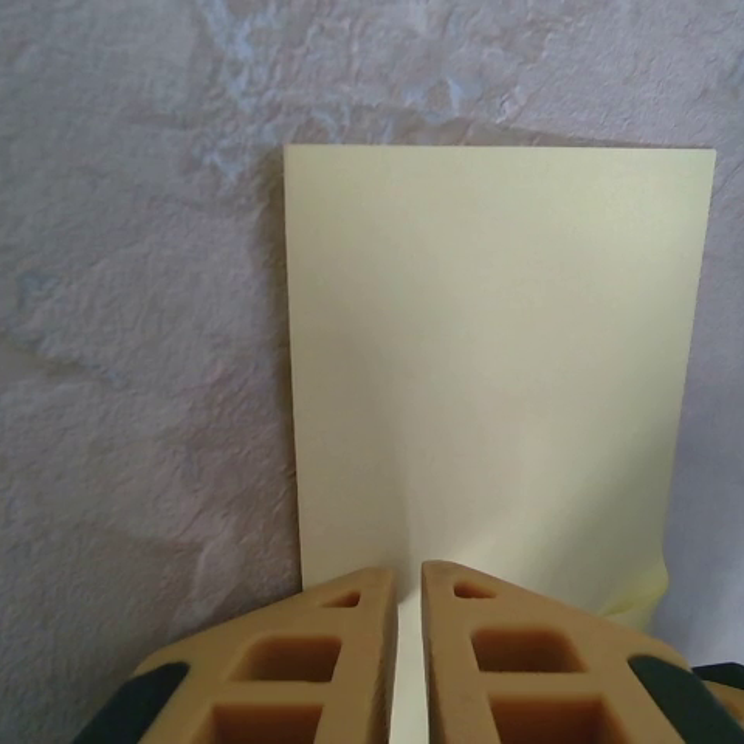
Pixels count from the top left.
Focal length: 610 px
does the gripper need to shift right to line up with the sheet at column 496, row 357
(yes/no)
Yes
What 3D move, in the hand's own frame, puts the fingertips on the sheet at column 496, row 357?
15 mm to the right, then 32 mm up, then 17 mm forward
